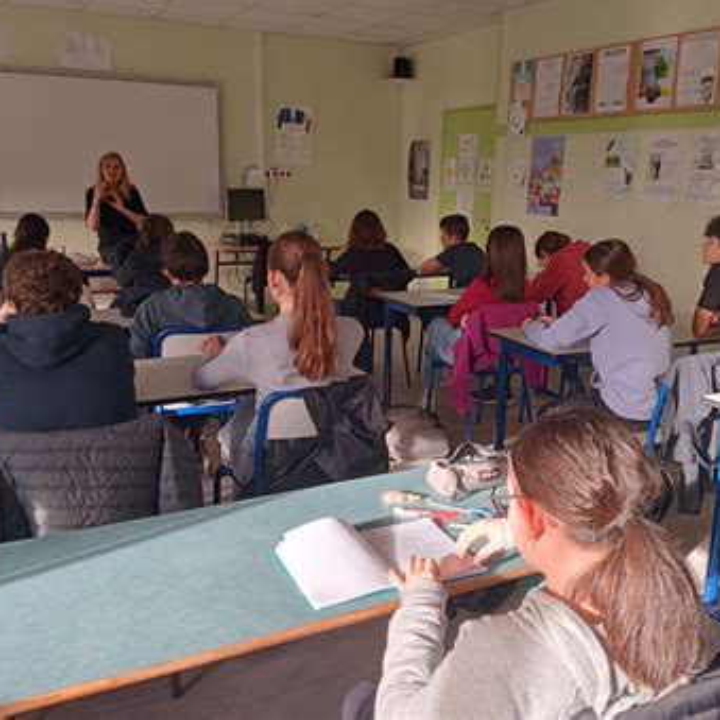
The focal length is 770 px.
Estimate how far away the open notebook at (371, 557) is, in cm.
135.8
